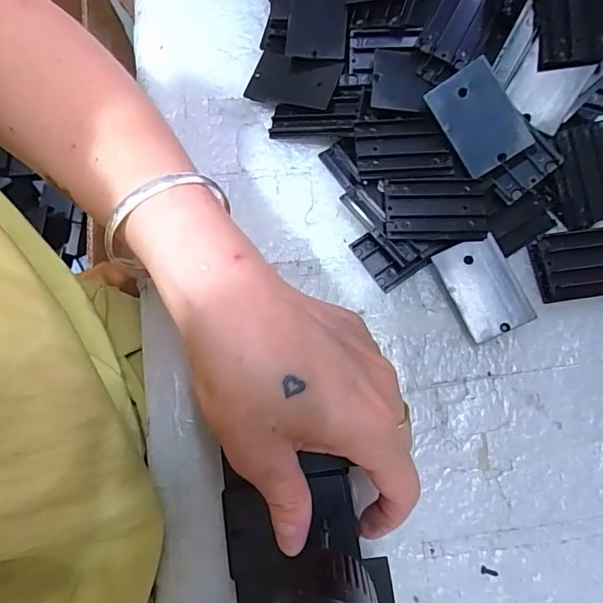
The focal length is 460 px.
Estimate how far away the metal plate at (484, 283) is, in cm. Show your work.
Opposite edges: (459, 243), (507, 332)
Actual size ≈ 5.7 cm
Size in pixels = √((507 − 459)² + (332 − 243)²) = 101 px
Distance = focal length × actual size / size in pixels = 460 × 5.7 / 101 = 26.0 cm
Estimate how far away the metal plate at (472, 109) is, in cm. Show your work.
Opposite edges: (453, 74), (507, 160)
Actual size ≈ 5.6 cm
Size in pixels = √((507 − 453)² + (160 − 74)²) = 102 px
Distance = focal length × actual size / size in pixels = 460 × 5.6 / 102 = 25.3 cm
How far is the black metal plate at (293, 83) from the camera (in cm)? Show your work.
Opposite edges: (252, 74), (336, 87)
Actual size ≈ 5.2 cm
Size in pixels = √((336 − 252)² + (87 − 74)²) = 85 px
Distance = focal length × actual size / size in pixels = 460 × 5.2 / 85 = 28.1 cm
